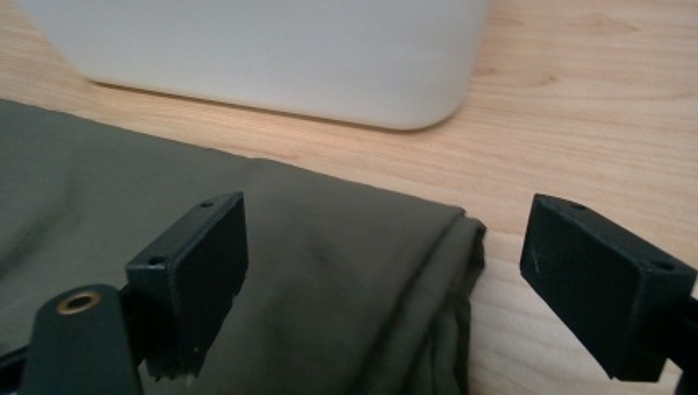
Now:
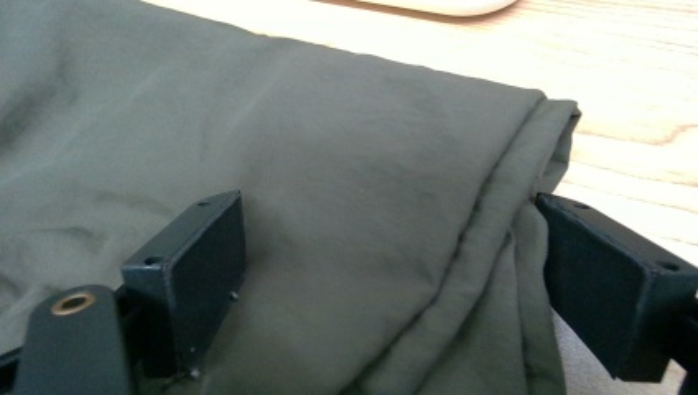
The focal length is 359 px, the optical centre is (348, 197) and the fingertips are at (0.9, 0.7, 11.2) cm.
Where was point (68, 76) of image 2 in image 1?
[74, 202]
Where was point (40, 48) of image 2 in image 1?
[52, 180]
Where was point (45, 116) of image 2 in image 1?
[51, 238]
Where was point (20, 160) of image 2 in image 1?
[27, 276]
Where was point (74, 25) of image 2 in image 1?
[82, 159]
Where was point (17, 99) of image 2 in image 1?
[28, 226]
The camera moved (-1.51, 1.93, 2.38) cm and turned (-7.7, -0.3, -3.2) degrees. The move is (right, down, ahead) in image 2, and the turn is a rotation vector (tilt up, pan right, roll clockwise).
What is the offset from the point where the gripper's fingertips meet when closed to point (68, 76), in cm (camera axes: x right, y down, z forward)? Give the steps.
Same point in image 1: (74, 202)
Lens distortion: small
Without the rotation = (74, 202) rotated by (7.7, 0.3, 3.2) degrees = (76, 138)
Disparity in y = 138 - 76 = 62 px
Pixels from centre = 138 - 197 = -59 px
Depth = (focal length × move down - pixels from centre × move ahead) / disparity = (359 × 1.93 - (-59) × 2.38) / 62 = (692.87 - (-140.42)) / 62 = 833.29 / 62 = 13.4 cm
Right of the camera ≈ -10.6 cm
Down from the camera ≈ -4.6 cm
From the fingertips = (right, down, depth) - fingertips = (-10.6, -4.6, 13.4) - (0.9, 0.7, 11.2) = (-11.5, -5.3, 2.2) cm
If I closed now, would that point be between the fingertips? no
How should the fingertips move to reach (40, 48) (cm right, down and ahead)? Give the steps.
Same point in image 1: (52, 180)
Lens distortion: small
Without the rotation = (52, 180) rotated by (7.7, 0.3, 3.2) degrees = (52, 114)
Disparity in y = 114 - 48 = 66 px
Pixels from centre = 114 - 197 = -83 px
Depth = (focal length × move down - pixels from centre × move ahead) / disparity = (359 × 1.93 - (-83) × 2.38) / 66 = (692.87 - (-197.54)) / 66 = 890.41 / 66 = 13.5 cm
Right of the camera = (x - centre x) × depth / focal length = (40 - 348) × 13.5 / 359 = -11.6 cm
Down from the camera = (y - centre y) × depth / focal length = (48 - 197) × 13.5 / 359 = -5.6 cm
From the fingertips = (right, down, depth) - fingertips = (-11.6, -5.6, 13.5) - (0.9, 0.7, 11.2) = (-12.5, -6.3, 2.3) cm
If I closed now, would that point be between the fingertips? no
